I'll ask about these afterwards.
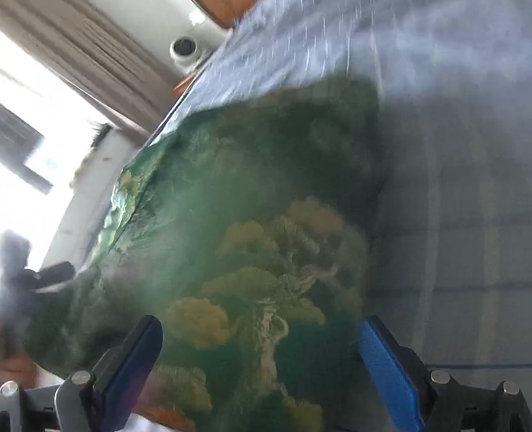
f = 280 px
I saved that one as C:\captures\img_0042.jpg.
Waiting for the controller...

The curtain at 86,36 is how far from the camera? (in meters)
1.51
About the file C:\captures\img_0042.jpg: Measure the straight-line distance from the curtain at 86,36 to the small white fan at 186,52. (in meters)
0.88
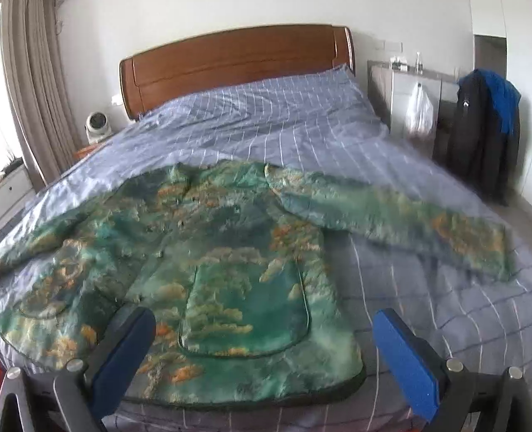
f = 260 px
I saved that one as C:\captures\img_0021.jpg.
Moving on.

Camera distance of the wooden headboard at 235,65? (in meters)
1.66
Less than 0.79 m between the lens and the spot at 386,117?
no
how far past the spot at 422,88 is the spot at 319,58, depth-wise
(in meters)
0.26
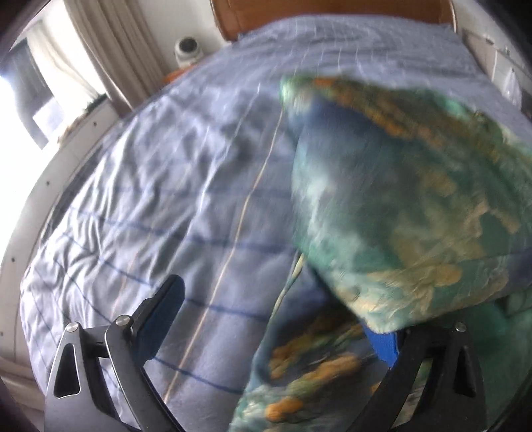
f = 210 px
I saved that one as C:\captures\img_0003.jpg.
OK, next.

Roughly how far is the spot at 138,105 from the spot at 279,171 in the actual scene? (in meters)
1.84
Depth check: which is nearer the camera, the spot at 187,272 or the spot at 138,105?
spot at 187,272
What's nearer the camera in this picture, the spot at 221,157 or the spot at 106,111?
spot at 221,157
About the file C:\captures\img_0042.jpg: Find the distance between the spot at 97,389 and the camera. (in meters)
0.06
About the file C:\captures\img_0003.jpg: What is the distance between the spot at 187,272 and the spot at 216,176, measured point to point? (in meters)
0.10
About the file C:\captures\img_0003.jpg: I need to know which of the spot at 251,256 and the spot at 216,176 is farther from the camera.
spot at 216,176
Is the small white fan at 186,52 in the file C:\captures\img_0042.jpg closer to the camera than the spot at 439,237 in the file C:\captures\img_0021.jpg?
no
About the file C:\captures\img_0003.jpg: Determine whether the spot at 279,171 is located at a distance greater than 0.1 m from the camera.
yes
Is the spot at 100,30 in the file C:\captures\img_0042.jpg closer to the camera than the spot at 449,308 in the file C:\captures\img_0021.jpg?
no
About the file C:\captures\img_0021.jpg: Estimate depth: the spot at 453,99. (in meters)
1.40
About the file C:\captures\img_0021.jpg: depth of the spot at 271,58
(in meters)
1.64
